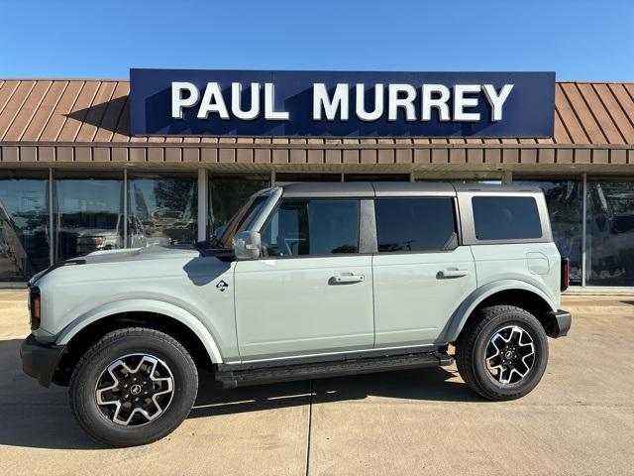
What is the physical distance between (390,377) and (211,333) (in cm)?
216

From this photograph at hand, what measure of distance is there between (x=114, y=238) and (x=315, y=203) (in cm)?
733

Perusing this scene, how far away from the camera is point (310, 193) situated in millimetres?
4145

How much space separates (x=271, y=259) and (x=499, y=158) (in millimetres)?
5852

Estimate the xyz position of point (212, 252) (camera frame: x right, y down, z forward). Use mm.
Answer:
(-846, 116, 3975)

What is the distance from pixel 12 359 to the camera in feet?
18.6

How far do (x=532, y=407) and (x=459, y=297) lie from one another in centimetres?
113

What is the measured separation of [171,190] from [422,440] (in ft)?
26.0

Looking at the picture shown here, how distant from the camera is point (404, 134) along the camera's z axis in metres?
8.81

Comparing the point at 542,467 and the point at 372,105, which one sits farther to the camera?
the point at 372,105

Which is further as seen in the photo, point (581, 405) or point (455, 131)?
point (455, 131)

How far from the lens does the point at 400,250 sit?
4215mm

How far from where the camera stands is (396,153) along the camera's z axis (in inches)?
328

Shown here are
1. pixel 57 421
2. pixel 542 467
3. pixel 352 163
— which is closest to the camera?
pixel 542 467

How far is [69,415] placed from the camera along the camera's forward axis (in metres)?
4.17

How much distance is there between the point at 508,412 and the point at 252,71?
7.04 metres

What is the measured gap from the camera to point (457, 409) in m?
4.19

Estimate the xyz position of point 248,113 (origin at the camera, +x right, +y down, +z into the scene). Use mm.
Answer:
(-1225, -2212, 8734)

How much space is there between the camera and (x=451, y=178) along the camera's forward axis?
34.3 ft

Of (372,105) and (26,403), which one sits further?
(372,105)

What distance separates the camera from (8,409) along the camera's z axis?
4273 mm

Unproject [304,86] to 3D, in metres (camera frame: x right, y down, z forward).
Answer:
(-0.22, -2.73, 8.87)

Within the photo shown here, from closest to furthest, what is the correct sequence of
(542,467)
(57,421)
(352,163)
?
(542,467)
(57,421)
(352,163)
